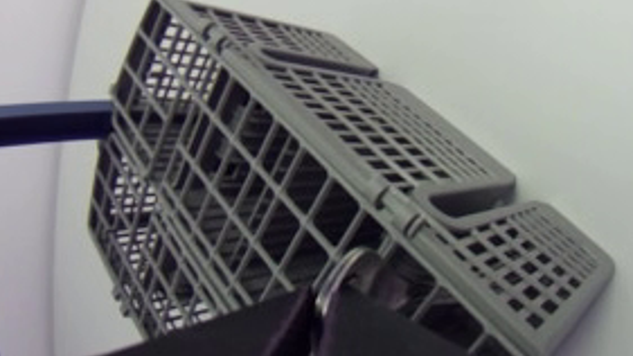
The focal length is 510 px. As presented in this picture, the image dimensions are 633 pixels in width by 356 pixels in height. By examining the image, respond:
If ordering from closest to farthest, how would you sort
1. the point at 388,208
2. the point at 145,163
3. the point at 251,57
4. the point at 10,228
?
the point at 388,208 < the point at 251,57 < the point at 145,163 < the point at 10,228

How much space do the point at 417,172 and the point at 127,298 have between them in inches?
6.46

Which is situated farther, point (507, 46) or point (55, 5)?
point (55, 5)

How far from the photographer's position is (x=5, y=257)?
648 mm

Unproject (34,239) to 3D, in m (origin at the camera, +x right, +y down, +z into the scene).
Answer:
(-0.419, 0.094, 0.674)

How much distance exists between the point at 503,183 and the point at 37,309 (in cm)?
76.5

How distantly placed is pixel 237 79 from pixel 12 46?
530mm

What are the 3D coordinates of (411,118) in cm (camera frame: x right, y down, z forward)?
(4.2, -2.7, 22.4)

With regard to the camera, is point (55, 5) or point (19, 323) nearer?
point (55, 5)

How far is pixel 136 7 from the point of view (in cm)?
47.9

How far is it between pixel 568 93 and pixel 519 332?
132 millimetres

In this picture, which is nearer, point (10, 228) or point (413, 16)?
point (413, 16)

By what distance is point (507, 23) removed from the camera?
224 mm

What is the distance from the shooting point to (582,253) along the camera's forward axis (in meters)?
0.18

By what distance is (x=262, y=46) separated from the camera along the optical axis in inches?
8.52

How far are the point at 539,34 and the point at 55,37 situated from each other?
59.3 centimetres

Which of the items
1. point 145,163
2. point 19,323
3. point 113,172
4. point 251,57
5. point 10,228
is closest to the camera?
point 251,57

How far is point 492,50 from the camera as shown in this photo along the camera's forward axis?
0.759ft

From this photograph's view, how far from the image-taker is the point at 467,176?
194 mm

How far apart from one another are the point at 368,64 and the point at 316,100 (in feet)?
0.29

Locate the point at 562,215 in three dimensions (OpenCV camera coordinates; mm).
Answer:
(110, 17, 211)

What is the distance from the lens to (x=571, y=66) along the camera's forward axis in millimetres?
204

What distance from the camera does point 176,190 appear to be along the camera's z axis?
0.20m
